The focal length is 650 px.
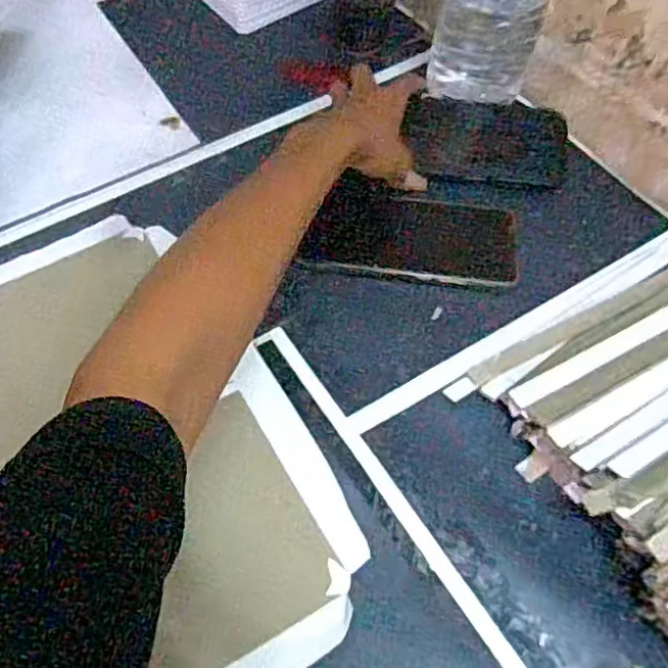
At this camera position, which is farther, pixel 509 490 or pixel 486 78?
pixel 486 78

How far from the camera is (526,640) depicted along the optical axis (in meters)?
0.396

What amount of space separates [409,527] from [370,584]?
4.2cm

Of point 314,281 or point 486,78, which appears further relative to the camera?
point 486,78

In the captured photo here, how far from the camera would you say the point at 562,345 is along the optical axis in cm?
48.3

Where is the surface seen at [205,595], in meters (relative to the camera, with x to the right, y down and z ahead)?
(-0.080, 0.159, 0.400)

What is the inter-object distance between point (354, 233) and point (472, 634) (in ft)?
0.978

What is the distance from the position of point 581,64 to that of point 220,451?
0.489 metres

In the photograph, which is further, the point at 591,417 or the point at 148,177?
the point at 148,177

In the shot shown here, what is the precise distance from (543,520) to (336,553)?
0.423 feet

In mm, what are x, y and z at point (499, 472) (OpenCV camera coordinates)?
(102, 87, 442)

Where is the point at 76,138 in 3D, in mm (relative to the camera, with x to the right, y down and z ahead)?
(-246, -185, 583)

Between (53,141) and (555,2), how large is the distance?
0.483 meters

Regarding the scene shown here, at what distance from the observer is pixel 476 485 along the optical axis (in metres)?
0.437

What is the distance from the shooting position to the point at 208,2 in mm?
667

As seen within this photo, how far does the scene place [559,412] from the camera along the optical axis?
1.440ft

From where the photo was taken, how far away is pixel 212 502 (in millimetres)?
421

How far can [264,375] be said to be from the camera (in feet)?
1.514

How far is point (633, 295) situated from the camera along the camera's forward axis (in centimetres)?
50.6

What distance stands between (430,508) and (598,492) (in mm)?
95

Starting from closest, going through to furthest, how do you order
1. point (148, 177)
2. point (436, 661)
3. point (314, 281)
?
point (436, 661) → point (314, 281) → point (148, 177)

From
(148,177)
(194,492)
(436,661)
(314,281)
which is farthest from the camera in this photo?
(148,177)

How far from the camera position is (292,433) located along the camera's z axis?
0.443m
